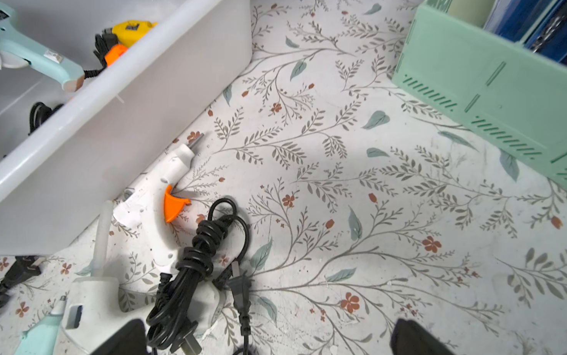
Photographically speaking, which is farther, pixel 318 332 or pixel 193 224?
pixel 193 224

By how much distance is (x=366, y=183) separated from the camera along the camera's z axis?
0.896 feet

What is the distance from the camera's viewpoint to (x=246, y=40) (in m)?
0.32

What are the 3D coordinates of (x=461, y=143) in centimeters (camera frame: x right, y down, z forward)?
(18.6, -3.3, 27.9)

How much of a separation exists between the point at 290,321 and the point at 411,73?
268mm

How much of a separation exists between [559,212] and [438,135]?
118mm

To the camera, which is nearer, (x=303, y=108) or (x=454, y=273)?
(x=454, y=273)

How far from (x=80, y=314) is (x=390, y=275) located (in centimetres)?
27.8

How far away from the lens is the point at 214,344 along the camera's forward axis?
231 mm

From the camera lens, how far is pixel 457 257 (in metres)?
0.24

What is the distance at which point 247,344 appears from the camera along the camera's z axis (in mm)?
208

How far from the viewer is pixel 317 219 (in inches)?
10.40

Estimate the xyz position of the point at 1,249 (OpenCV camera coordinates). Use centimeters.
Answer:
(-24.0, 5.8, 20.8)

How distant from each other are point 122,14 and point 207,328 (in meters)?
0.48

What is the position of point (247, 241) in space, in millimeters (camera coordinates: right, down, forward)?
(-38, 60, 258)

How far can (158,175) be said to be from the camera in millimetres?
279

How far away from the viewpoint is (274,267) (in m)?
0.25

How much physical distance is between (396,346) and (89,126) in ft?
0.84

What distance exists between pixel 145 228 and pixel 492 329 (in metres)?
0.32

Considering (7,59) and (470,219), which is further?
(7,59)

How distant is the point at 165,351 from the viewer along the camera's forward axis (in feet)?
0.77
